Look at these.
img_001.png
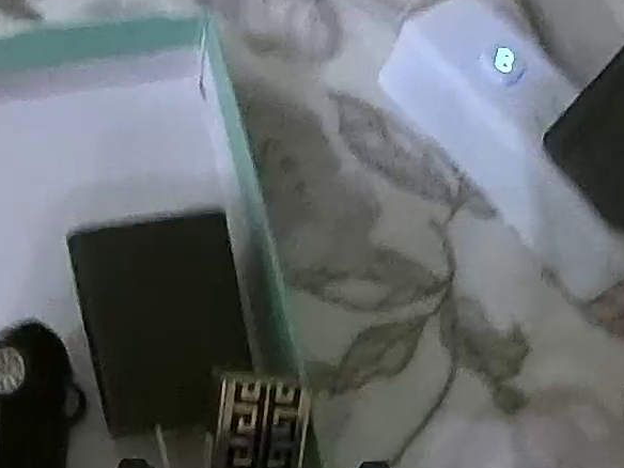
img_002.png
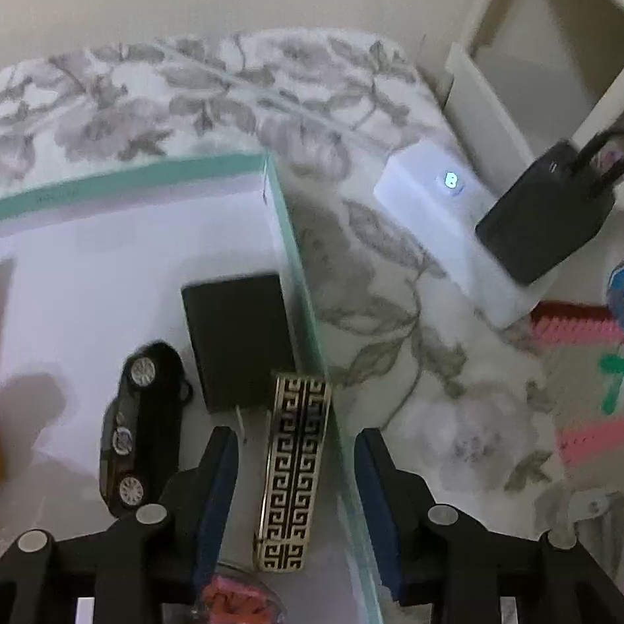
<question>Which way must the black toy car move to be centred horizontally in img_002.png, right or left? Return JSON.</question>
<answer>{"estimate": "right"}</answer>
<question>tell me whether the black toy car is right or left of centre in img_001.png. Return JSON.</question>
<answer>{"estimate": "left"}</answer>
